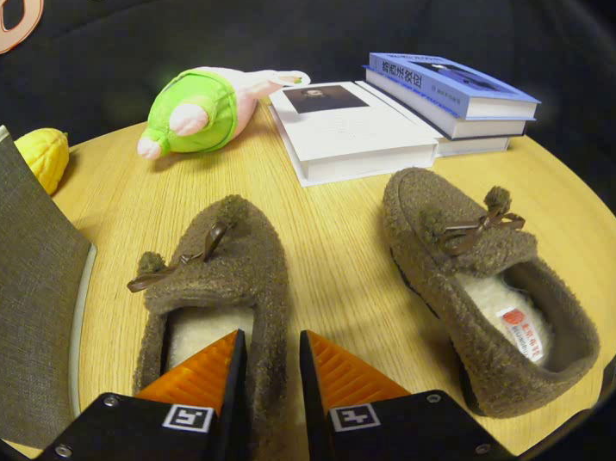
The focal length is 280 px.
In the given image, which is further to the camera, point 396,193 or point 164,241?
point 164,241

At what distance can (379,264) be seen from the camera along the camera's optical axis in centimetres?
21.0

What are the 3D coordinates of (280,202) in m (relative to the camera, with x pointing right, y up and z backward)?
(-0.026, 0.031, -0.271)

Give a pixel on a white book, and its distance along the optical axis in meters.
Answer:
[357, 136], 0.295 meters

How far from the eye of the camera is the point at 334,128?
31.0 cm

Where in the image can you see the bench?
(334, 261)

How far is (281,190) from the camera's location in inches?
11.21

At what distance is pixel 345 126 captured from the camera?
0.313 m

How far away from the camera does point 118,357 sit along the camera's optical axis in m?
0.153

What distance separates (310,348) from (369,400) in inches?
1.94

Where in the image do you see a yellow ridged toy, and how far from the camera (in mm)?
(44,154), 274 mm

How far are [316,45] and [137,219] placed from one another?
0.558 meters

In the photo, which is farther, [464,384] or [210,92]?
[210,92]

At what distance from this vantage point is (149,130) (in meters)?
0.290

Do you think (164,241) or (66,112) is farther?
(66,112)

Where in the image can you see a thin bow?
(184, 259)

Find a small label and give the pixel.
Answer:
[524,332]

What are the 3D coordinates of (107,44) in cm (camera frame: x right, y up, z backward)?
(-41.7, 46.6, -35.7)

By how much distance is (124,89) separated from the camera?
461 millimetres

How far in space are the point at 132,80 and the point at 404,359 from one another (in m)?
0.717

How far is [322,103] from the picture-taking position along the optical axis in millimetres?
367

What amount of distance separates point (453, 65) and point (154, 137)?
0.472m
